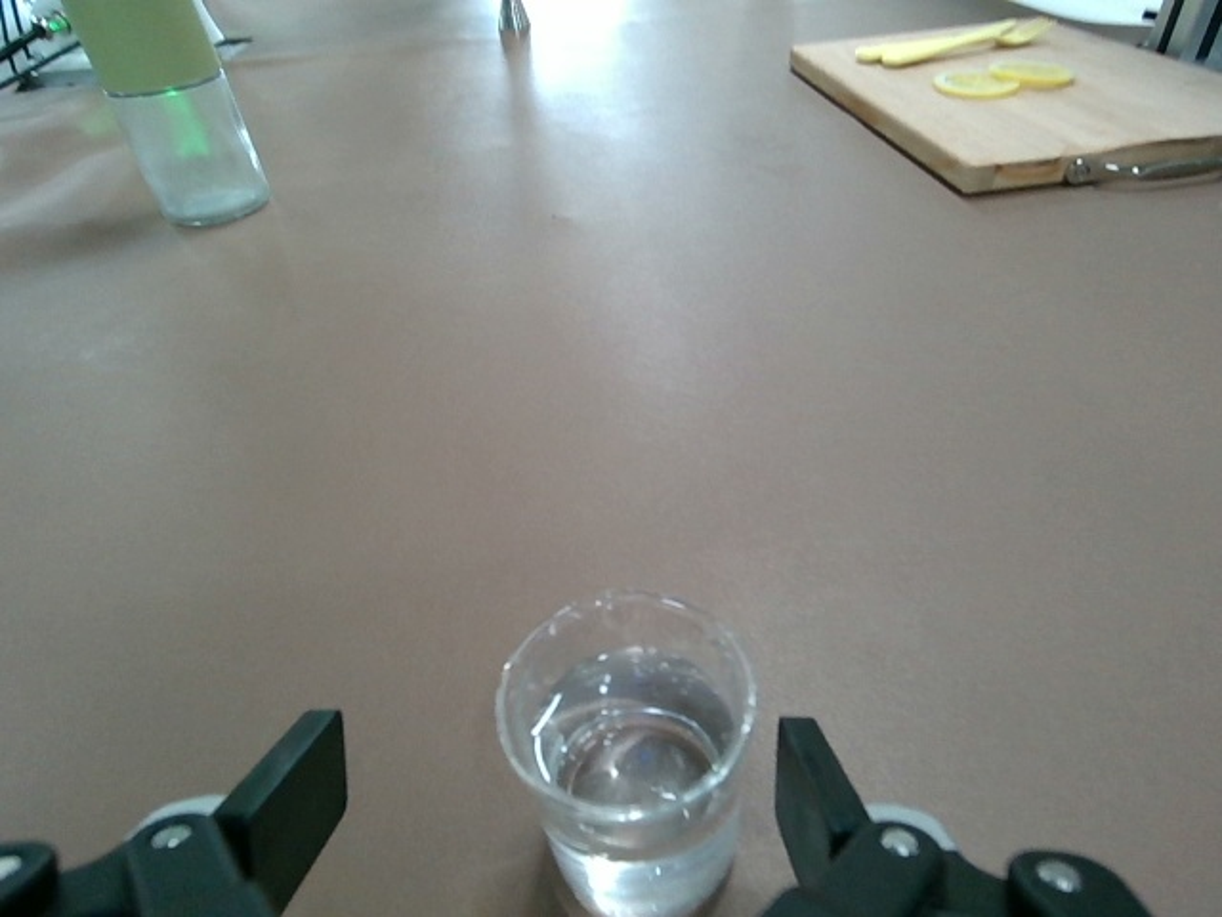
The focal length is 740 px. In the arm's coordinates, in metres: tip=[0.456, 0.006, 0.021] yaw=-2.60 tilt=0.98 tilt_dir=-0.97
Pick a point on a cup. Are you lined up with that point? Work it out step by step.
Cup: pixel (627, 751)
Going straight down, the gripper lands at: (567, 730)
Offset right in the image ≈ 0.013 m
Offset up in the image ≈ -0.002 m
Image right, in the arm's axes = (cos(yaw), sin(yaw)) = (cos(-2.60), sin(-2.60)) = (-0.857, -0.516)
Image up, in the arm's axes = (-sin(yaw), cos(yaw)) = (0.516, -0.857)
Move = offset right * image right + offset up * image up = 0.013 * (-0.857, -0.516) + (-0.002) * (0.516, -0.857) = (-0.012, -0.005) m
Goal = tip + move = (0.456, 0.006) + (-0.012, -0.005) = (0.444, 0.001) m
Length of the move = sqrt((-0.012)^2 + (-0.005)^2) = 0.013 m
Lined up (within 0.02 m)? 0.013 < 0.02, so yes
